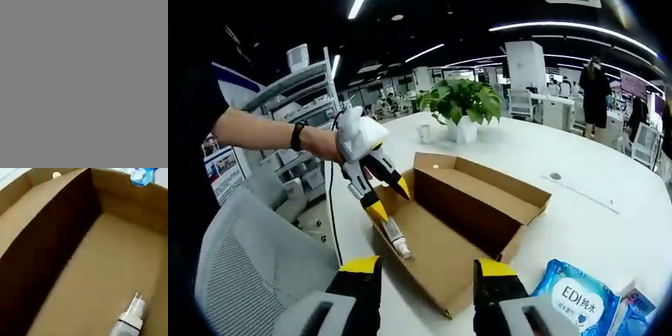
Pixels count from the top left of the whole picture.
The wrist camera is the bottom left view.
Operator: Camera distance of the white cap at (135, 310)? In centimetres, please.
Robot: 16.1
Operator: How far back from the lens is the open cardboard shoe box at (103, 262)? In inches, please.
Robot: 8.8
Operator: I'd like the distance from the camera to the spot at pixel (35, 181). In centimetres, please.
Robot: 29.0
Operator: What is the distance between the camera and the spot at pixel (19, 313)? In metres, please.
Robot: 0.168
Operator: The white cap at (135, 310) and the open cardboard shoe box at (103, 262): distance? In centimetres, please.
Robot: 8.5
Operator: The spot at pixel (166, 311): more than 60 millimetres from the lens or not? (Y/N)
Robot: Y.
